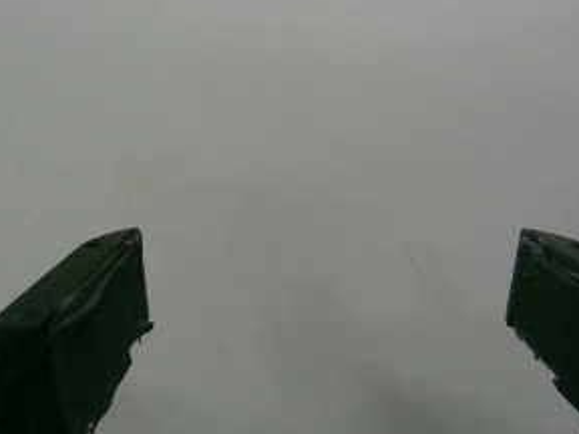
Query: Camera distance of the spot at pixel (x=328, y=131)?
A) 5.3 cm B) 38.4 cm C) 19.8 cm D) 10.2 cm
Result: C
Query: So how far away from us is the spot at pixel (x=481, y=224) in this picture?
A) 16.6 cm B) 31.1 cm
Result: A
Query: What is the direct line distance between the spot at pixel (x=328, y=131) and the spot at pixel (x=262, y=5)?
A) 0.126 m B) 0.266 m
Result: A
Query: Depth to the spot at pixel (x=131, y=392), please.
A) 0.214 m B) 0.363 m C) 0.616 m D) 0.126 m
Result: D
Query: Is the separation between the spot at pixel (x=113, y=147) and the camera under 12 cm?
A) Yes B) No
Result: B
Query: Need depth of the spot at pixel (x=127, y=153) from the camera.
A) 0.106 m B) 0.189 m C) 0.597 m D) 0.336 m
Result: B
